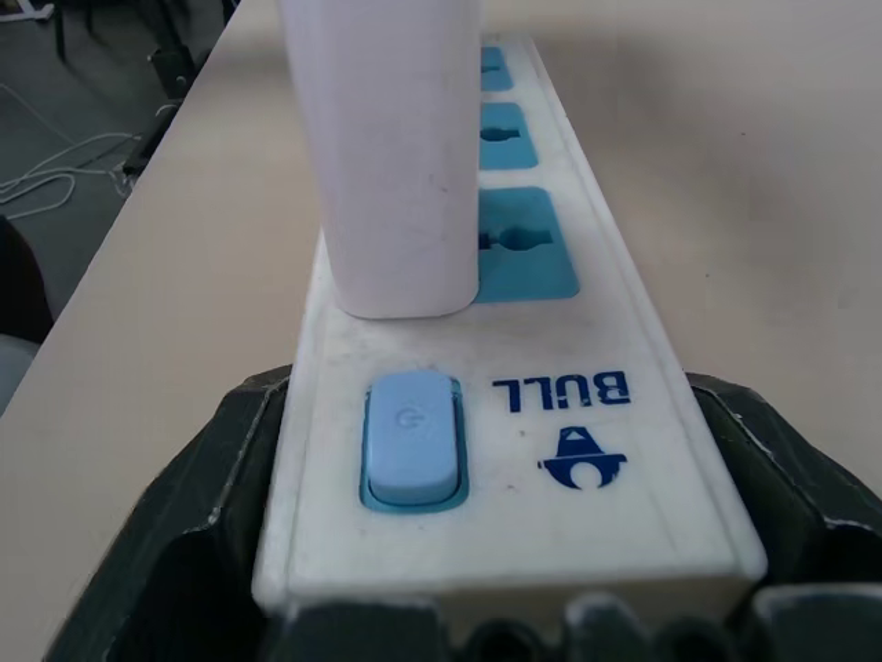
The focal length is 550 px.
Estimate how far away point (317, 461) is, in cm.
6.7
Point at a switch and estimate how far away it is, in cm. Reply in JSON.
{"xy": [411, 465], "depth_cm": 6.4}
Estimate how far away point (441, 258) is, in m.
0.077
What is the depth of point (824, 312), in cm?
12.7
